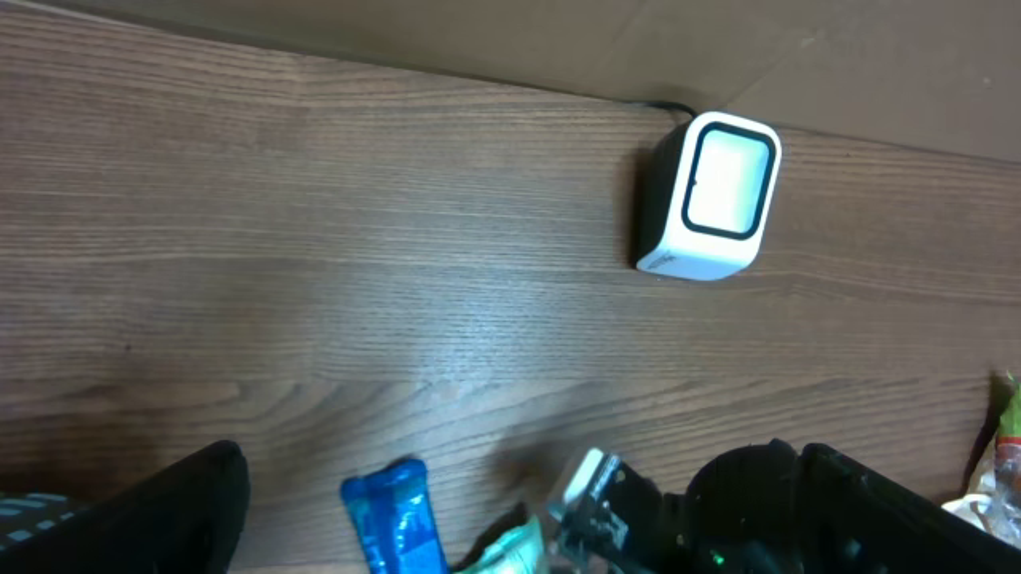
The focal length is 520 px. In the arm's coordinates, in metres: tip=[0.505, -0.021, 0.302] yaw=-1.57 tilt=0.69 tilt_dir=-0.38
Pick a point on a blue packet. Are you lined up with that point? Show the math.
Blue packet: at (385, 496)
Spot straight below the gripper: (388, 402)
Error right in the picture ≈ 0.001 m
Error up in the picture ≈ -0.065 m
Picture right, in the arm's axes = (cos(yaw), sin(yaw)) = (cos(-1.57), sin(-1.57)) = (0.001, -1.000)
Picture up, in the arm's axes = (-sin(yaw), cos(yaw)) = (1.000, 0.001)
Move = error right × picture right + error up × picture up = 0.001 × (0.001, -1.000) + (-0.065) × (1.000, 0.001) = (-0.065, -0.001) m
Target = tip + move = (0.505, -0.021) + (-0.065, -0.001) = (0.440, -0.022) m
Length of the move = √((-0.065)² + (-0.001)²) = 0.065 m
Lined up (within 0.02 m)? 0.065 ≥ 0.02, so no
